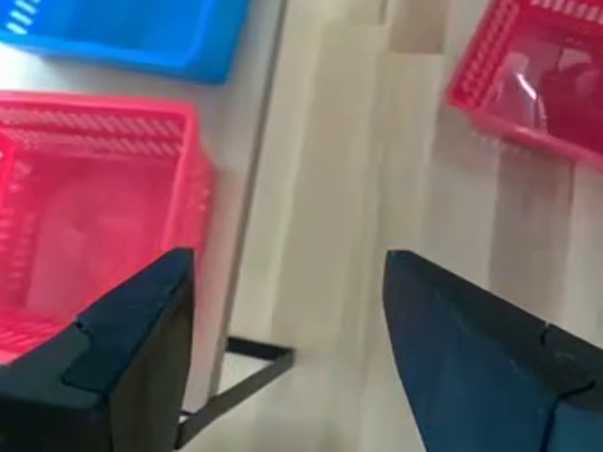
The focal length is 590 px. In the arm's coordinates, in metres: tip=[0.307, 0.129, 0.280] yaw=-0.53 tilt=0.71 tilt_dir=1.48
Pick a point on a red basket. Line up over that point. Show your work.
Red basket: pixel (53, 182)
Spot straight below the gripper: (421, 326)
Offset right in the picture ≈ -0.176 m
Offset up in the picture ≈ 0.073 m
Picture right, in the arm's axes = (cos(yaw), sin(yaw)) = (cos(-0.53), sin(-0.53)) = (0.863, -0.506)
Picture up, in the arm's axes = (-sin(yaw), cos(yaw)) = (0.506, 0.863)
Move = offset right × picture right + offset up × picture up = -0.176 × (0.863, -0.506) + 0.073 × (0.506, 0.863) = (-0.115, 0.152) m
New position = tip + move = (0.307, 0.129) + (-0.115, 0.152) = (0.192, 0.281) m
Distance to move = √((-0.115)² + 0.152²) = 0.191 m
Lined up already (within 0.02 m)? 0.191 ≥ 0.02, so no
